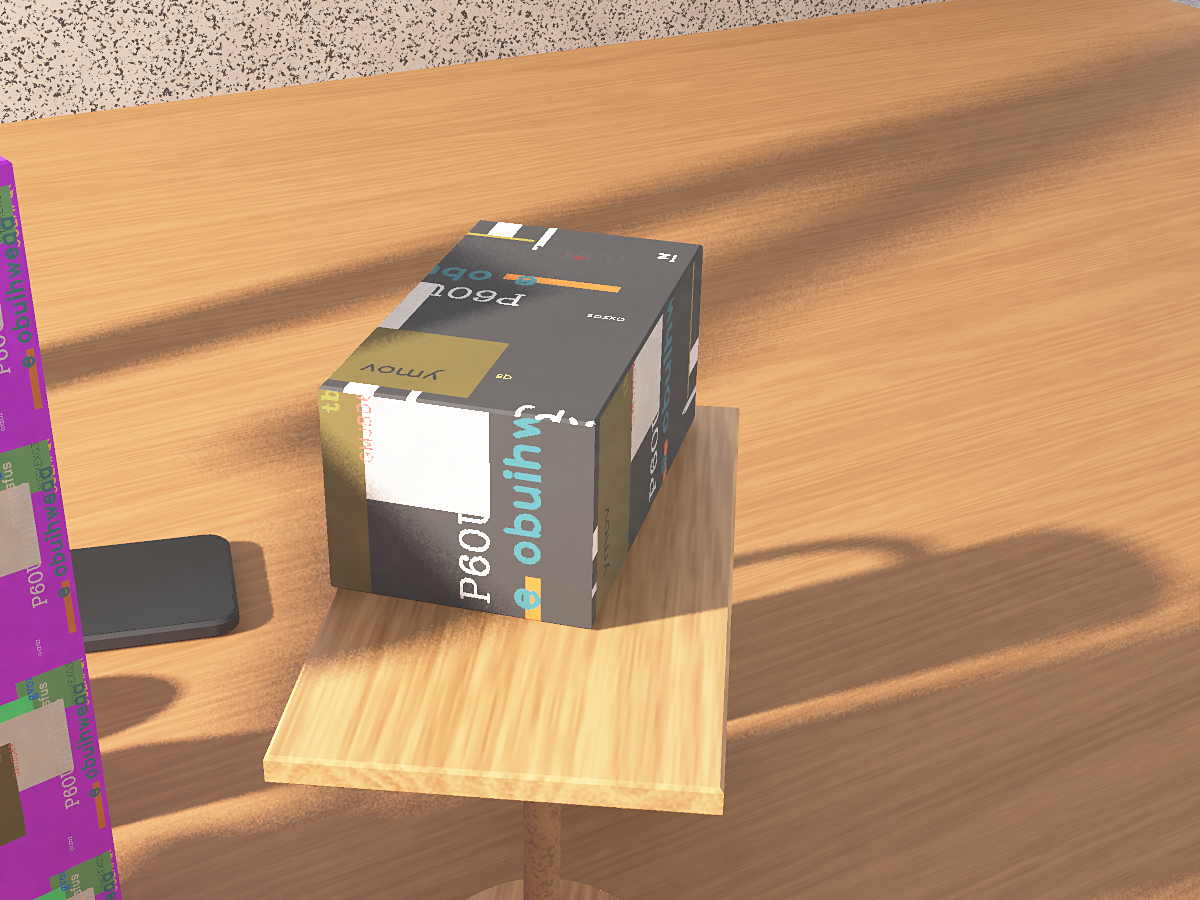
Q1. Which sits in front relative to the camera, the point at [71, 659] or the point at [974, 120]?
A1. The point at [71, 659].

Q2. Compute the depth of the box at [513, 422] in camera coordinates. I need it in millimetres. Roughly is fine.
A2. ~416 mm.

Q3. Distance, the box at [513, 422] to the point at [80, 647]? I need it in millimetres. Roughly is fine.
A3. ~153 mm.

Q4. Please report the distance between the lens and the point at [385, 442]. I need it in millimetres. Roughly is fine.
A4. ~428 mm.

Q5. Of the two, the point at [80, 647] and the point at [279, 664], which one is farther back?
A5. The point at [279, 664].

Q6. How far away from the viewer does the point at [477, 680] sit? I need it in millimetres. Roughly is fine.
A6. ~419 mm.

